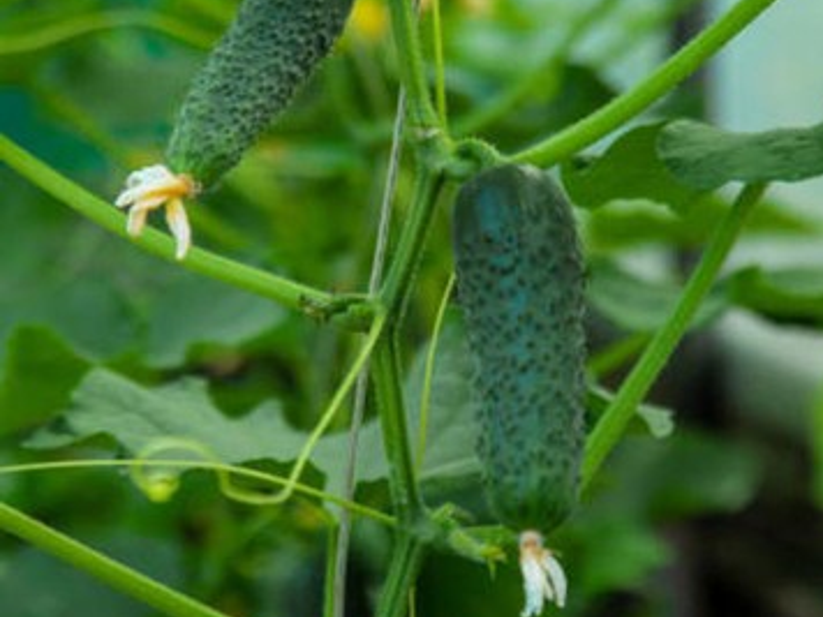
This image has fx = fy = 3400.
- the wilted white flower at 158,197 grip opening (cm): 2.1
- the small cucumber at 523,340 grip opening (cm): 2.9
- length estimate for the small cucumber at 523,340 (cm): 9.4
